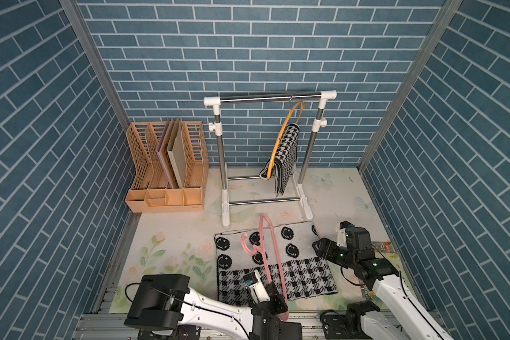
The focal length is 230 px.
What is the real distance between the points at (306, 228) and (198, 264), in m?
0.472
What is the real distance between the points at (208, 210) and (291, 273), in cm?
46.5
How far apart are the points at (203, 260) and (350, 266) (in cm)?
53.6
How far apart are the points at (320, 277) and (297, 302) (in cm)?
12.7
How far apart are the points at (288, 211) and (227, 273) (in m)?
0.400
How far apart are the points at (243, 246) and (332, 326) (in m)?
0.401
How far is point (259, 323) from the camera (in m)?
0.518
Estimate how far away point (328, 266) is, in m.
0.870
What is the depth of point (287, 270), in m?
0.853
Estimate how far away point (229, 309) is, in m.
0.478
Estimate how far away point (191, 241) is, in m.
0.968
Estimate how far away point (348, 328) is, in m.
0.723
